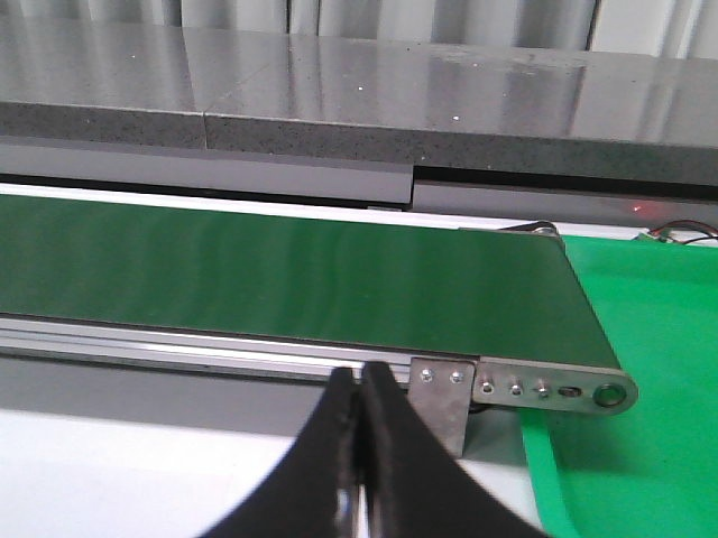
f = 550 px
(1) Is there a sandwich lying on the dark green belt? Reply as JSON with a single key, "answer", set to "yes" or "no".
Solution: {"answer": "no"}
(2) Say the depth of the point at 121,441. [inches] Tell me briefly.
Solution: Somewhere near 12.6 inches.
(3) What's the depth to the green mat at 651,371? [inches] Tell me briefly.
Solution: Estimated at 15.3 inches.
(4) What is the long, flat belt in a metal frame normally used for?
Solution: Moving items along
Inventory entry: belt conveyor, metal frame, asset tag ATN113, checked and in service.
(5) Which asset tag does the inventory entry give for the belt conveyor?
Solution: The asset tag is ATN113.
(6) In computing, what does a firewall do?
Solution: A firewall monitors network traffic and blocks connections that its rules don't allow.
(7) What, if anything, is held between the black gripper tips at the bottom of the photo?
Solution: Nothing
